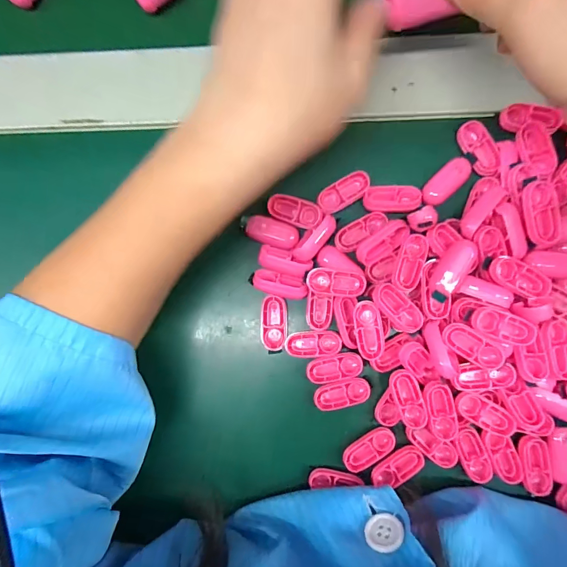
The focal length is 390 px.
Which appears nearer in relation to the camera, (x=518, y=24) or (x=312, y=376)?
(x=518, y=24)

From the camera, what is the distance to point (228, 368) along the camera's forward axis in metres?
0.312

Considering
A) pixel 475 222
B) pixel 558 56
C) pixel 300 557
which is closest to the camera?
pixel 558 56

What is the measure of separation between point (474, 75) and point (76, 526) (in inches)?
12.51

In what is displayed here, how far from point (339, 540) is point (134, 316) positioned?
6.18 inches

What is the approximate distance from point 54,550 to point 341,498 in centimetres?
14.1

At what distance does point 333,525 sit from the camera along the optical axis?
0.204 metres

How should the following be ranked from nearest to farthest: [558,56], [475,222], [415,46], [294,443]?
1. [558,56]
2. [475,222]
3. [415,46]
4. [294,443]

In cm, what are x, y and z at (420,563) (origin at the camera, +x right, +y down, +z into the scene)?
(6.4, 13.1, 17.3)

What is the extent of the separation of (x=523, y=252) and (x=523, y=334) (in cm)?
4.6

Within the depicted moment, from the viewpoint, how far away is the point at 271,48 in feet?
0.536

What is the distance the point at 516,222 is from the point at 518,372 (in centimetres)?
8.5

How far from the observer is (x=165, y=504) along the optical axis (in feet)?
0.887

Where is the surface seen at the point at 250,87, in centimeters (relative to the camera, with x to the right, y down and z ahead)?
(-1.4, -8.0, 16.7)

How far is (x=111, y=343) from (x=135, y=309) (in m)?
0.020

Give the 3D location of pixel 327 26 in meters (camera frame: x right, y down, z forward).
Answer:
(0.018, -0.105, 0.167)

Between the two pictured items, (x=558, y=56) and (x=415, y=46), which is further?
(x=415, y=46)

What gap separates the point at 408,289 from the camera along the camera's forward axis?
0.743 feet

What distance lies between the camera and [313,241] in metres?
0.240

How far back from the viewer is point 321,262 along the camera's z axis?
9.55 inches

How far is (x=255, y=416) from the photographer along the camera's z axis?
0.312 metres

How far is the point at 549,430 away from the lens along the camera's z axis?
224 millimetres
